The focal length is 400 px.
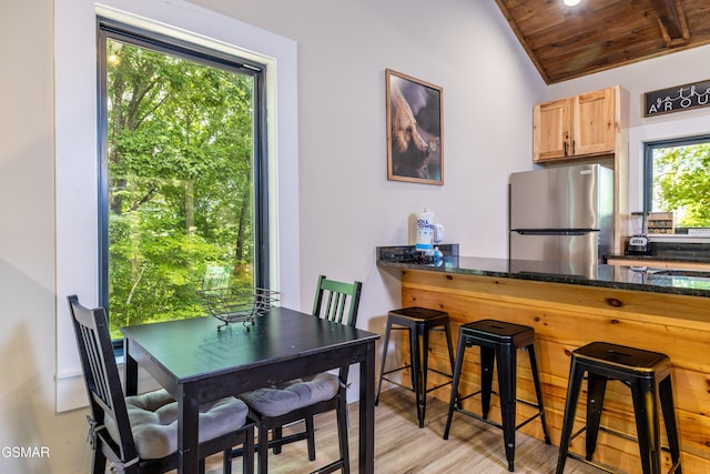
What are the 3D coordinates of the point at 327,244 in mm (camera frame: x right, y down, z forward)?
(-176, 50, 2584)

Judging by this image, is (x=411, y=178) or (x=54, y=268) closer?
(x=54, y=268)

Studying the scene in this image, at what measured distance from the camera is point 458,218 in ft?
11.3

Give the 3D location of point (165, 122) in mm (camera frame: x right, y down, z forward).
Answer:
(-969, -585, 2043)

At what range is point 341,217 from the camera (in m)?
2.65

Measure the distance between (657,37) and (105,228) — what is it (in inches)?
181

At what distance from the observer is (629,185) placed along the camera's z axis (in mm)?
3795

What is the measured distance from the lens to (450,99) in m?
3.38

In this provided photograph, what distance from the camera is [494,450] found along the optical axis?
2.10 metres

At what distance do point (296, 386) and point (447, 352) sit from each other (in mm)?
1345

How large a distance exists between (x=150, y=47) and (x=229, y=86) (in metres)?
0.43

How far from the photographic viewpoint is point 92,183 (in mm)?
1767

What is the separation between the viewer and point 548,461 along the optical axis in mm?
1989

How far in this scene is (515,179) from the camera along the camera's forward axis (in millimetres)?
3855

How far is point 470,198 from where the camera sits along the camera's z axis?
11.7 feet

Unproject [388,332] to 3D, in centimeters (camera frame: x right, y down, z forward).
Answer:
(22, 63, 262)

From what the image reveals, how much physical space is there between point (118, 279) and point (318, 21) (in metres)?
1.92

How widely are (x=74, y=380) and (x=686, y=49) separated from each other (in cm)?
508

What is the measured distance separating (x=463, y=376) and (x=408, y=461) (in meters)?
0.73

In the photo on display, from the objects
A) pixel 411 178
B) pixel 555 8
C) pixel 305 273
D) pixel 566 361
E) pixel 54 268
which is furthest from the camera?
pixel 555 8

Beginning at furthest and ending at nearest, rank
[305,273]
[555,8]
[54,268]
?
[555,8], [305,273], [54,268]

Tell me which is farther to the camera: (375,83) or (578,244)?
(578,244)

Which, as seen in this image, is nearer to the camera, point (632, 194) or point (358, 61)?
point (358, 61)
